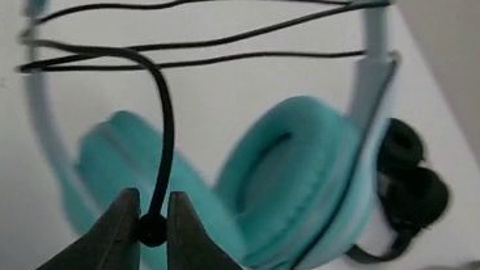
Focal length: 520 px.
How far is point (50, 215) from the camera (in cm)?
40.3
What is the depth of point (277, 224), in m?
0.230
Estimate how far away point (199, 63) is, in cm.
53.1
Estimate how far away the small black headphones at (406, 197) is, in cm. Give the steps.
True size ≈ 13.9 cm
Edge pixels: (387, 261), (423, 147)
Size in the image = √((423 - 387)² + (261 - 147)²) = 120 px
Depth = focal length × true size / size in the image = 520 × 13.9 / 120 = 60.2 cm
